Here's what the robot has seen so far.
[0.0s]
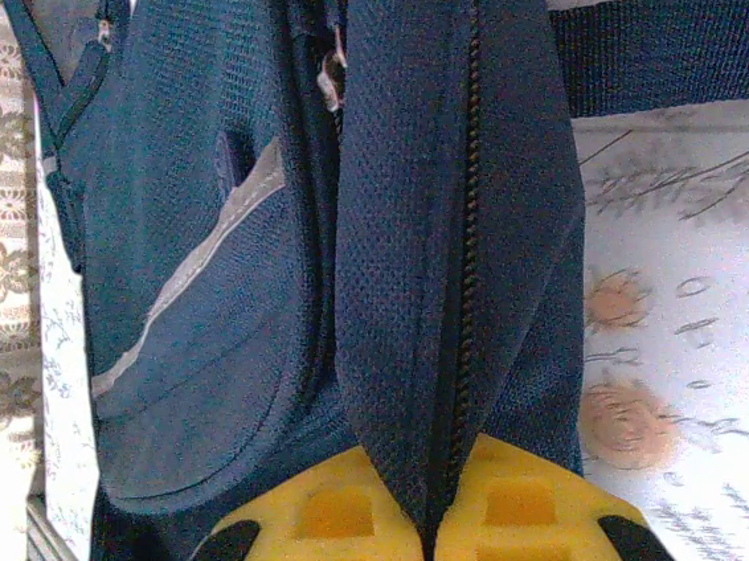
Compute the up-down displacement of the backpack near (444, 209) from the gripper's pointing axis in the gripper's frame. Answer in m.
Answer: Up by 0.048 m.
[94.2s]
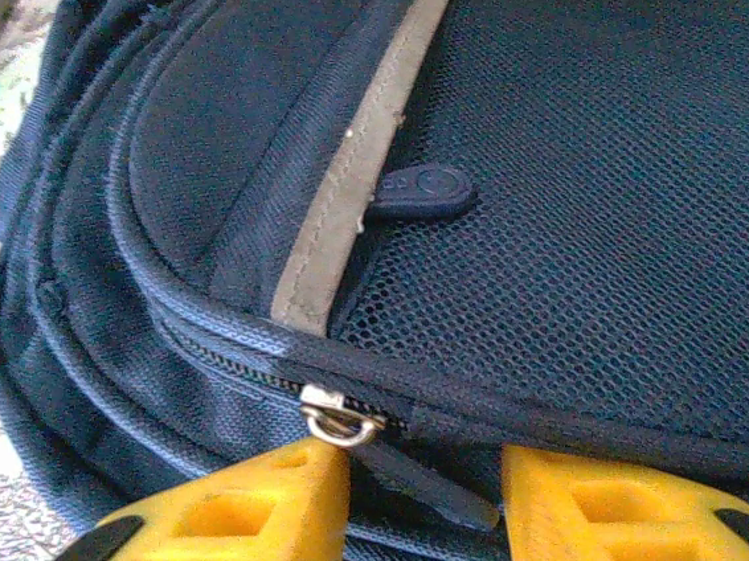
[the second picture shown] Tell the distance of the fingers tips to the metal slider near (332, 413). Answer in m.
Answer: 0.024 m.
